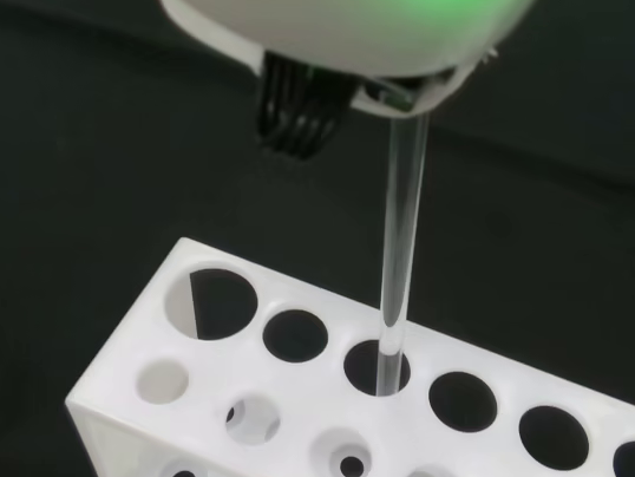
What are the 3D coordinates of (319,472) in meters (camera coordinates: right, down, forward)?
(0.001, 0.068, 0.208)

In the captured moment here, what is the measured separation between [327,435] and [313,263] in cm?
15.9

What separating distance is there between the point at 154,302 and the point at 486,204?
0.741 feet

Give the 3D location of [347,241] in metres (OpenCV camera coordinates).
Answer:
(0.016, 0.002, 0.378)

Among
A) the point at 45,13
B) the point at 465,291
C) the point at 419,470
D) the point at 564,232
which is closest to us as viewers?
the point at 419,470

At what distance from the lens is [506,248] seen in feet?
1.26

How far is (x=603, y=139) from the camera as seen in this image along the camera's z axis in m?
0.45

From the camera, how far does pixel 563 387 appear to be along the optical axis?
0.23 metres

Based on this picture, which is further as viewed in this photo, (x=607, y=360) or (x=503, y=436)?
(x=607, y=360)

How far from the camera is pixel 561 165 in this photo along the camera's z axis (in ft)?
1.40

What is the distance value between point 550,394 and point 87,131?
29.8cm

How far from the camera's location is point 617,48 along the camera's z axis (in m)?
0.51

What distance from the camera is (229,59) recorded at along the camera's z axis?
1.525 feet

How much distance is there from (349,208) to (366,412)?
0.617ft

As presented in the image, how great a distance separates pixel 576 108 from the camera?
0.46 meters

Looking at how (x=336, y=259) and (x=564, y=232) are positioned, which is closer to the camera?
(x=336, y=259)

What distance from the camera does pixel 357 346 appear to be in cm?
23.7

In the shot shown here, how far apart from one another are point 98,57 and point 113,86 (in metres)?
0.03

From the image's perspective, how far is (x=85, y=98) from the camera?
43.1 centimetres

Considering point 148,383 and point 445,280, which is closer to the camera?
point 148,383

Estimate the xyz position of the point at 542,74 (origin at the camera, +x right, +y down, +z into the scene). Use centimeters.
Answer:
(14.9, -10.9, 48.2)

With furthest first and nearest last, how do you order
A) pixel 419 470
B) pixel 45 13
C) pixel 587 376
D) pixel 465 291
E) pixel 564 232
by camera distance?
pixel 45 13 > pixel 564 232 > pixel 465 291 > pixel 587 376 > pixel 419 470

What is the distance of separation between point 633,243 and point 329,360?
0.779 feet
